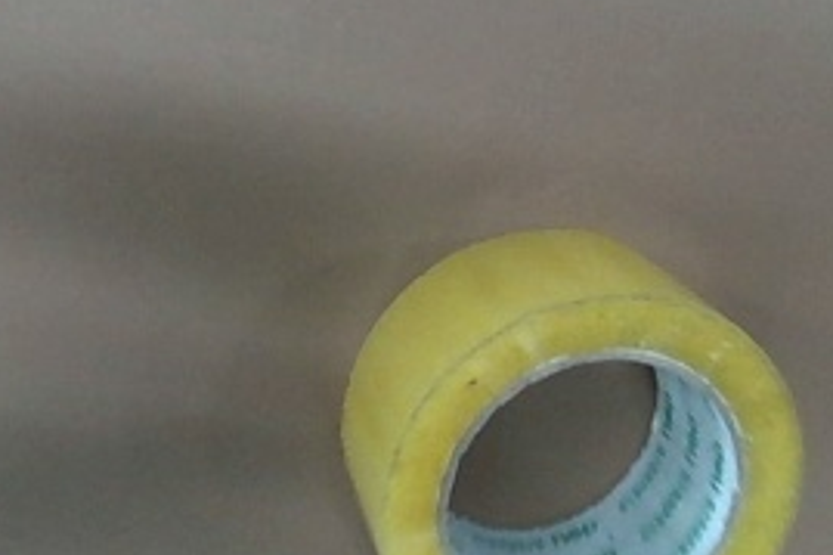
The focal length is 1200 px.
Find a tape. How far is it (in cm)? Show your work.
Pixel: (673, 550)
Opposite edges: (366, 521), (781, 383)
Apparent span = √((781 - 366)² + (521 - 383)²) = 437 px
Actual span ≈ 10.8 cm
Distance = focal length · actual span / apparent span = 1200 · 10.8 / 437 = 29.7 cm
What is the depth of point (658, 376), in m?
0.343
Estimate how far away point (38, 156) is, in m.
0.301
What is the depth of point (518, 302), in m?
0.290
